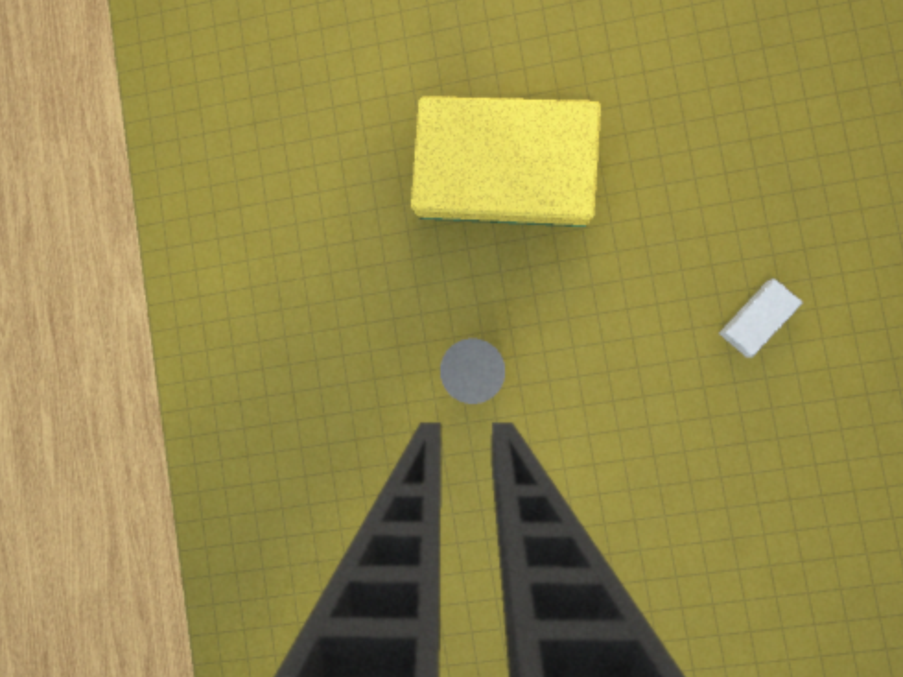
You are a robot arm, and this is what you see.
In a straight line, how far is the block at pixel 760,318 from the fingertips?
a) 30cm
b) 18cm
a
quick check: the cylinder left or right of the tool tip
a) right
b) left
a
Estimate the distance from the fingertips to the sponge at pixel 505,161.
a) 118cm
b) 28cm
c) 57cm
b
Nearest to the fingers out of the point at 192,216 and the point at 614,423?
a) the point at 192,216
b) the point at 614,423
b
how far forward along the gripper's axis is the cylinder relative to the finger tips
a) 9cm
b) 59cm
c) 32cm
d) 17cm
d
